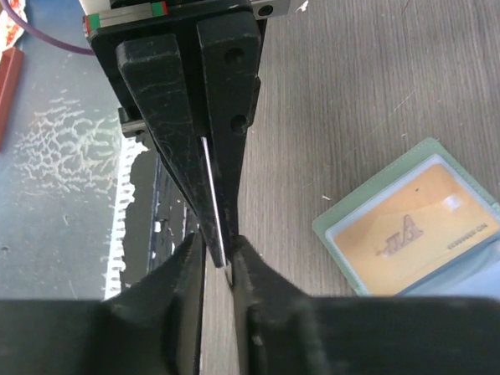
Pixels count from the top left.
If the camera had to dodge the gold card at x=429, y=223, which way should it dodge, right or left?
left

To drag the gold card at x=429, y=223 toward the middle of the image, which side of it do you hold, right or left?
left

